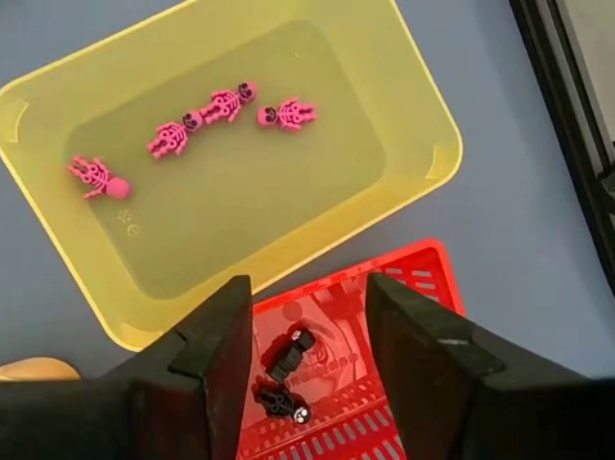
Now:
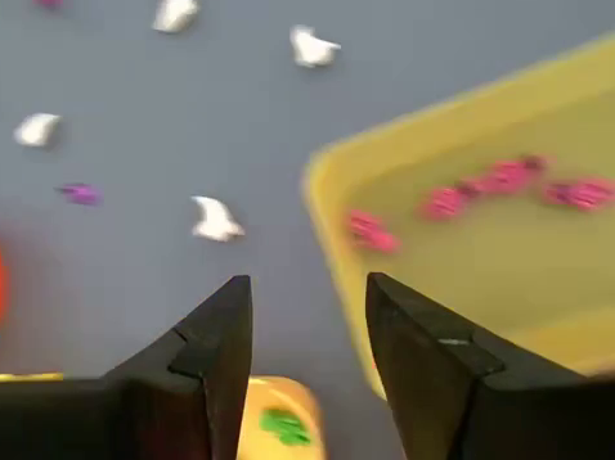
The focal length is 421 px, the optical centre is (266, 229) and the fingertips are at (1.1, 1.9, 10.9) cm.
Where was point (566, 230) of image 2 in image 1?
[282, 151]
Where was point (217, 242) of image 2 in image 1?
out of view
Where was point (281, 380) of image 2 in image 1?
[26, 363]
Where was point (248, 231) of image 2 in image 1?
out of view
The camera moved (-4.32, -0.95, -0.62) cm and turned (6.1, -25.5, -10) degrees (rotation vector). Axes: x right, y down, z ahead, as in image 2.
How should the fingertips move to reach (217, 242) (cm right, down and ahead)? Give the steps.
Match in image 1: out of view, so can't triangulate
Depth by eye ≈ 28.5 cm
Right of the camera = (x - centre x) * depth / focal length = (217 - 266) * 28.5 / 421 = -3.3 cm
Down from the camera = (y - centre y) * depth / focal length = (242 - 229) * 28.5 / 421 = 0.9 cm
Offset = (right, down, depth) - fingertips = (-3.3, 0.9, 28.5) - (1.1, 1.9, 10.9) = (-4.4, -1.0, 17.6) cm
Would closing now pinch that exact spot? no
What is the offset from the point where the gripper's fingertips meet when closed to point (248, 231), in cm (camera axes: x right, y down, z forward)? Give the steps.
Match in image 1: out of view, so can't triangulate
Depth by eye ≈ 28.0 cm
Right of the camera = (x - centre x) * depth / focal length = (248 - 266) * 28.0 / 421 = -1.2 cm
Down from the camera = (y - centre y) * depth / focal length = (231 - 229) * 28.0 / 421 = 0.1 cm
Offset = (right, down, depth) - fingertips = (-1.2, 0.1, 28.0) - (1.1, 1.9, 10.9) = (-2.3, -1.8, 17.1) cm
Would closing now pinch that exact spot? no
